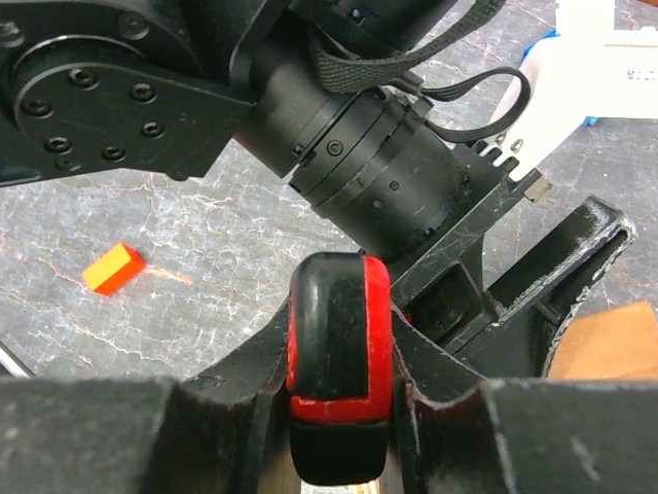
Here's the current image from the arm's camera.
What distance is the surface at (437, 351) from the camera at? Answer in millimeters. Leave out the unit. 92
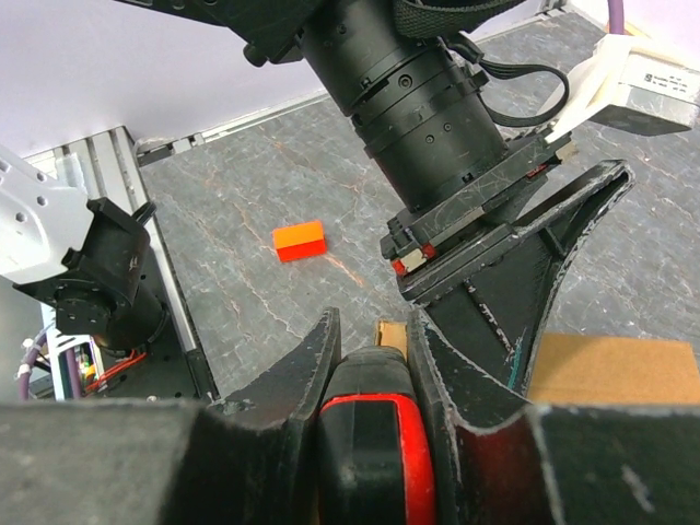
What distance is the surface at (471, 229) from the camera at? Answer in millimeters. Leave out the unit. 204
